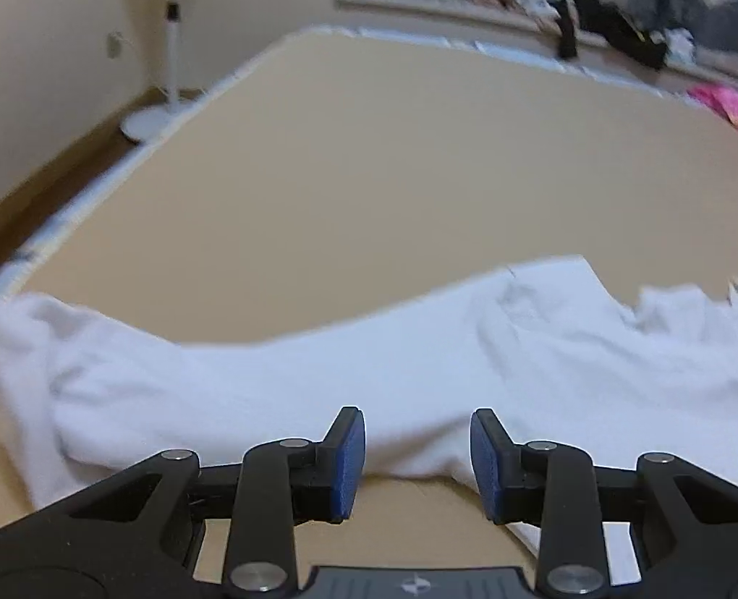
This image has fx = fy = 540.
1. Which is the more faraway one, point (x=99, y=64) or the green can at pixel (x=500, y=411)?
I can't spot any green can.
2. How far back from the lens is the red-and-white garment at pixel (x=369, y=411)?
The camera can't see the red-and-white garment from here.
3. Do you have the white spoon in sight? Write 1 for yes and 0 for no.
0
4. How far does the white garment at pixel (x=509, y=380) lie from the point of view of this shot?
33.6 centimeters
